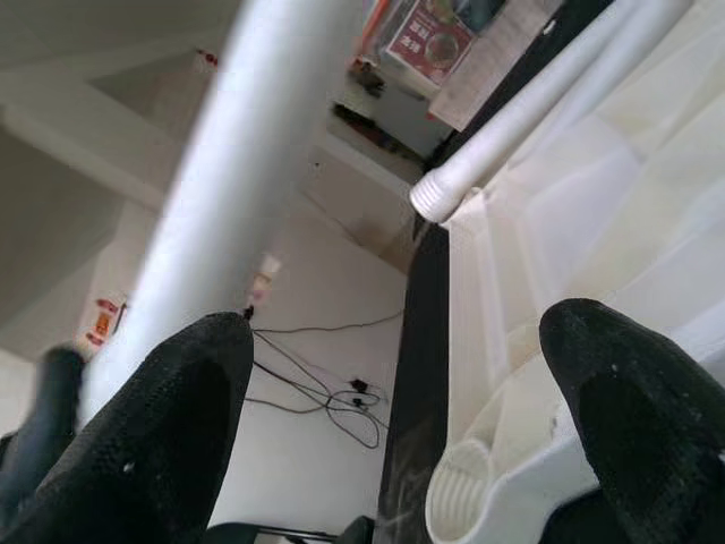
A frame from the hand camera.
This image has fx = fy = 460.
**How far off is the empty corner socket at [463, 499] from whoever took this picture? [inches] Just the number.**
8.8

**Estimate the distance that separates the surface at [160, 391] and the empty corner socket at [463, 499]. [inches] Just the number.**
7.9

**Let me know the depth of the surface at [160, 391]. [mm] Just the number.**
66

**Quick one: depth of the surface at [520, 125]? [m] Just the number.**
0.415

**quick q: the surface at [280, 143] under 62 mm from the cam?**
no

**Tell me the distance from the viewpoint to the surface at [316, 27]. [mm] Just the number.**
151

